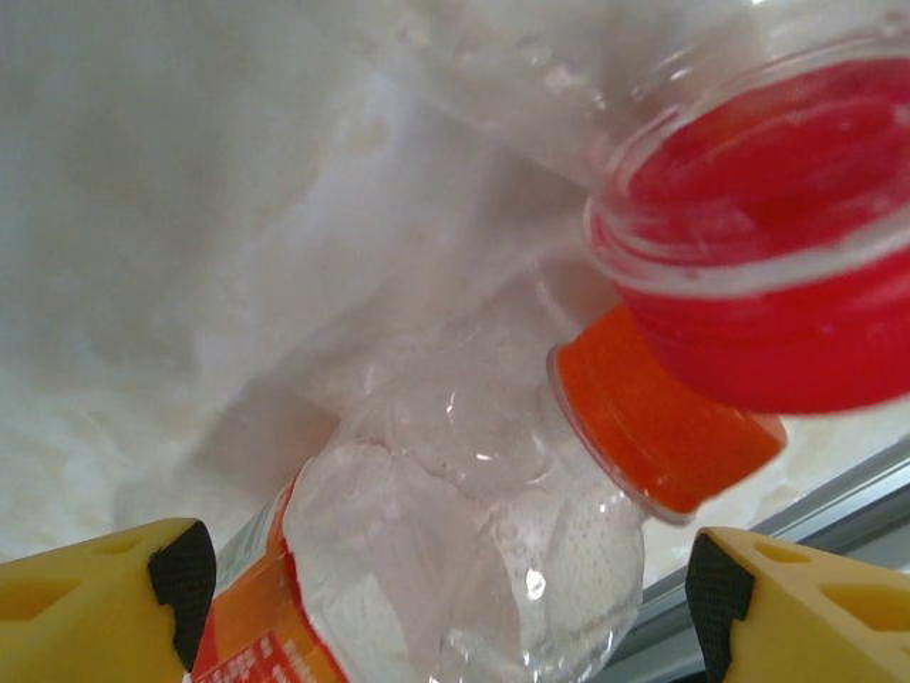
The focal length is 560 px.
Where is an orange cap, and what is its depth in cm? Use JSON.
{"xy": [680, 447], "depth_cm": 7.1}
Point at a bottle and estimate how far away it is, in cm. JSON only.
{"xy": [457, 541], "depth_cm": 8.9}
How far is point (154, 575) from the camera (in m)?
0.076
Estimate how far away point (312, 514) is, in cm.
9.6
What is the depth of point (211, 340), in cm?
11.1
